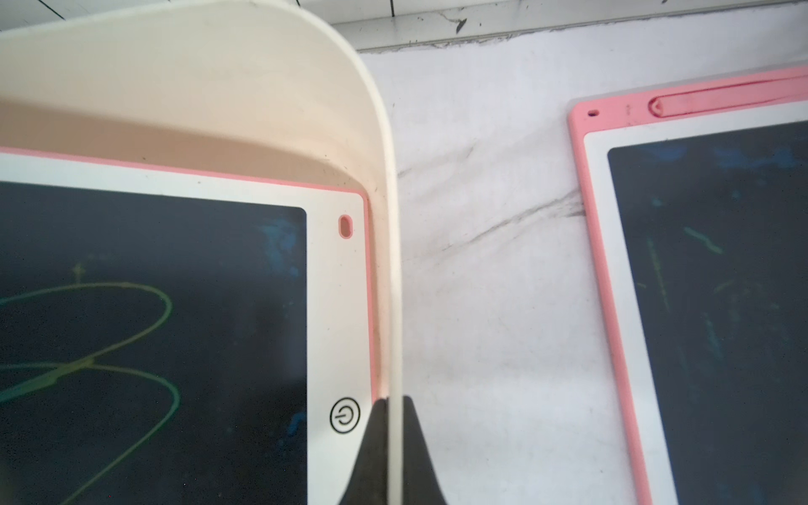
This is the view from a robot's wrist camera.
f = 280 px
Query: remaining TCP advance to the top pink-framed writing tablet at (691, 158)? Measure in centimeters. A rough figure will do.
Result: 6
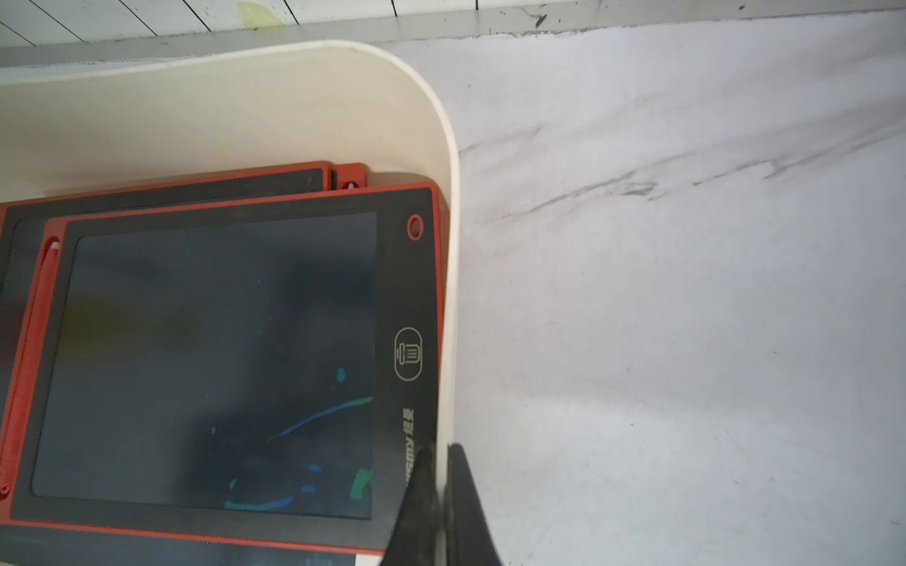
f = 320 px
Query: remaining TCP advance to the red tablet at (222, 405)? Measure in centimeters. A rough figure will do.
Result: 4
